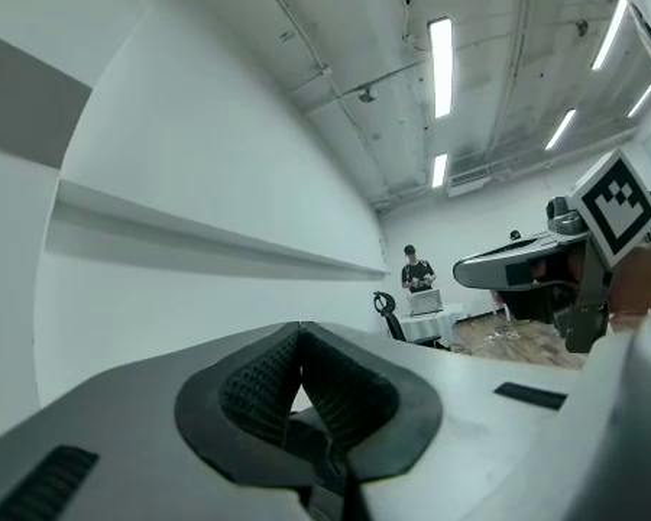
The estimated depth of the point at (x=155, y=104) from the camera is 0.52 m.
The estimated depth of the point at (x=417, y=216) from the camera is 4.72 m.
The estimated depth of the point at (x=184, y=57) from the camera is 0.63 m.
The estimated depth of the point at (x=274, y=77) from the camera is 1.50 m.
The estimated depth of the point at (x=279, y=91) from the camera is 1.58 m.
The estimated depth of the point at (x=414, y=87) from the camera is 2.04 m.
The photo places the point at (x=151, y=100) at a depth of 0.50 m.
